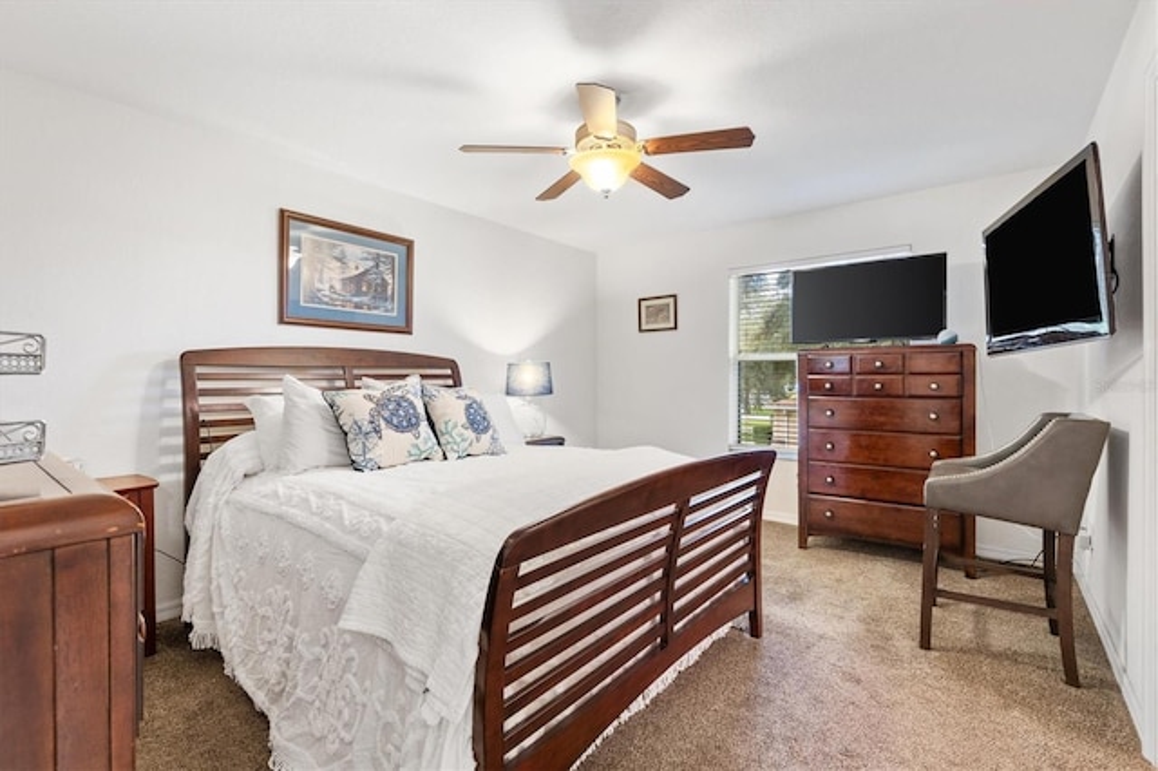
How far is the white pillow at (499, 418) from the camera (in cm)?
336.7
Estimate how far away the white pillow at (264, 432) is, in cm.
255.1
